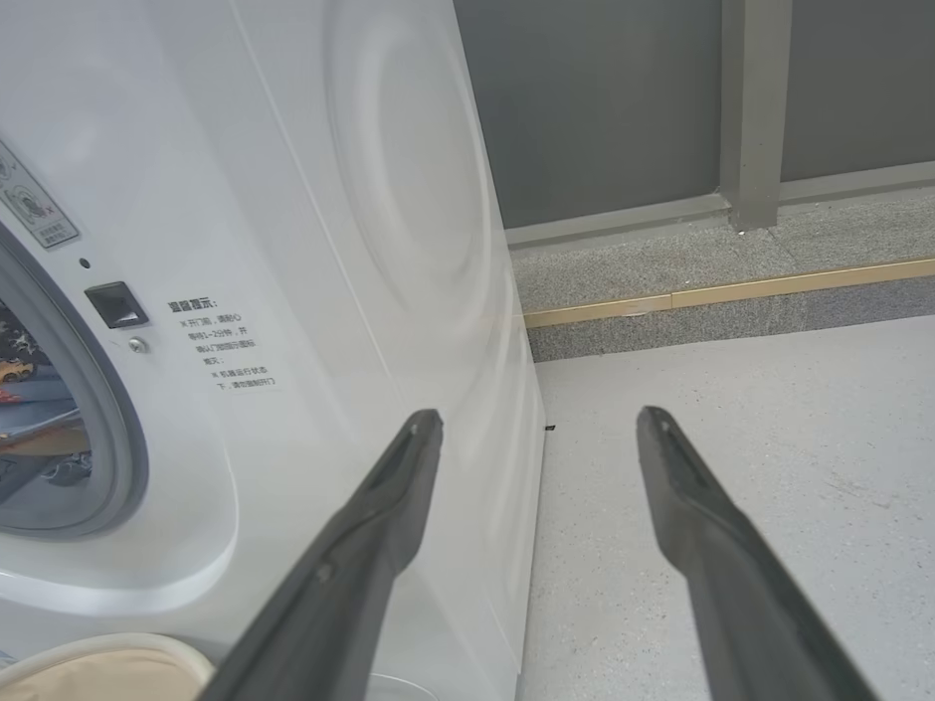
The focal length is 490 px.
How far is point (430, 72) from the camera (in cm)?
41.2
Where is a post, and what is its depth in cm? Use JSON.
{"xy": [751, 105], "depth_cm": 90.1}
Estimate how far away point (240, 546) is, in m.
0.309
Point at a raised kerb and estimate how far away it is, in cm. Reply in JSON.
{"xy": [832, 278], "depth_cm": 87.6}
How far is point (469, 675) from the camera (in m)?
0.390
